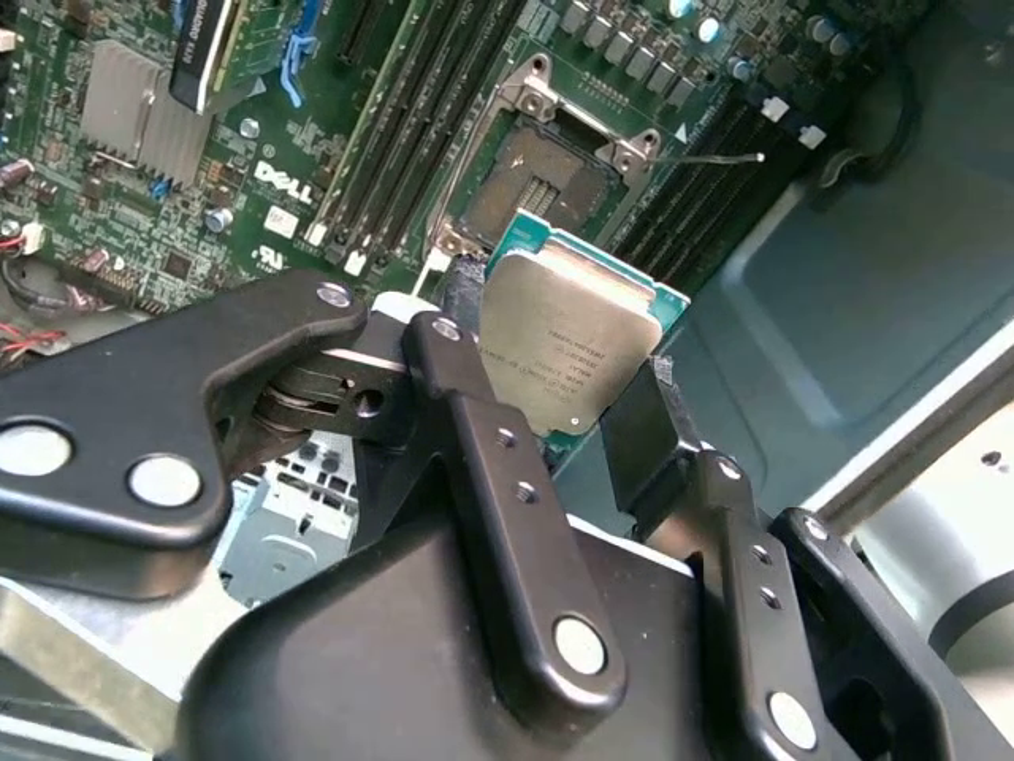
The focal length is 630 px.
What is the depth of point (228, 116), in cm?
26.1
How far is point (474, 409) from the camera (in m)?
0.086
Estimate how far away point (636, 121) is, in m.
0.261
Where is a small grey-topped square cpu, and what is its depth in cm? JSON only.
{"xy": [574, 325], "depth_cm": 14.4}
